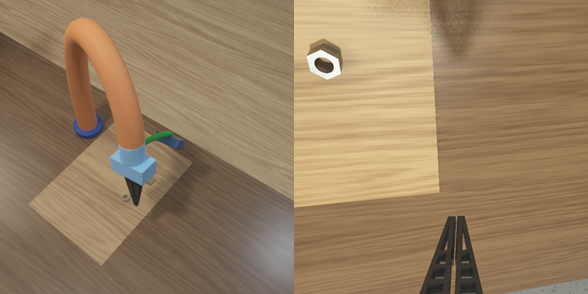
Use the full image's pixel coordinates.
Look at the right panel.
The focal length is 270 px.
Give me the side offset to the nut @ (322, 67), measured from the fingertips. Give it in meters. Number only. Positive means left.
=> +0.098
Would a 0.2 m advance of the TCP along its approach vector fall short of the nut @ (322, 67)?
=> no
